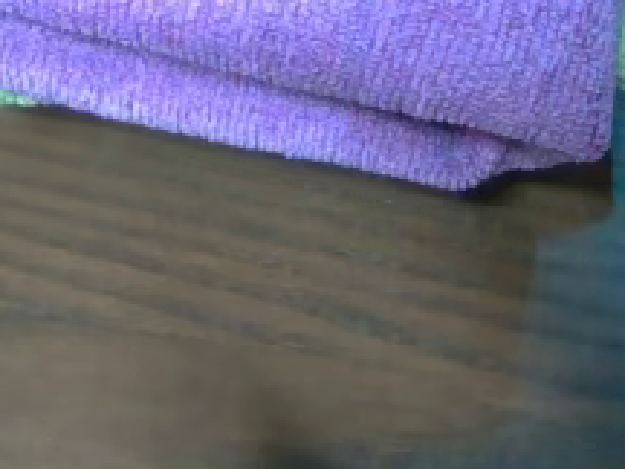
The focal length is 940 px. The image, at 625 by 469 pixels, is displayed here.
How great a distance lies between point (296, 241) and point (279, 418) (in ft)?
0.128

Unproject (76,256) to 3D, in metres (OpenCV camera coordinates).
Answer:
(-0.052, 0.005, 0.211)

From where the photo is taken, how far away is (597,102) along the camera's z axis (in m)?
0.155

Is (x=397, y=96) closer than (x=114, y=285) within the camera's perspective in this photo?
Yes

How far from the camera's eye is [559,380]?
182mm

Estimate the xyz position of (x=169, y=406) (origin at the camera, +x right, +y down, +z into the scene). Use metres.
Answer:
(-0.029, 0.035, 0.192)

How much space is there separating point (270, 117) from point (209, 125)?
1.2 centimetres

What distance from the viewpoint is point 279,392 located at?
190mm

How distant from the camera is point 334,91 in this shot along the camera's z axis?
0.526ft

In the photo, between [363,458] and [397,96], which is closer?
[397,96]

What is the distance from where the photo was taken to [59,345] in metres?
0.201

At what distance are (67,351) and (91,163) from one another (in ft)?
0.152

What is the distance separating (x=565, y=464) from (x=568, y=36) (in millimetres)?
80

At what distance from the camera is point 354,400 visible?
186 mm

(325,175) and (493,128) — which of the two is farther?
(325,175)

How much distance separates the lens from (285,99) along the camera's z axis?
17.5 centimetres

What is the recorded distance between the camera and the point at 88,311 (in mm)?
204

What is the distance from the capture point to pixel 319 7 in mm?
150

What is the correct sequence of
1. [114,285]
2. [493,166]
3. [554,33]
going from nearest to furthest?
[554,33], [493,166], [114,285]

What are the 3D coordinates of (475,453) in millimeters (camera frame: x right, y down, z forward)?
(31, 42, 179)

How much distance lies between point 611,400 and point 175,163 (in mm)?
109

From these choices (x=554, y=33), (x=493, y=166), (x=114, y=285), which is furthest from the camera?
(x=114, y=285)
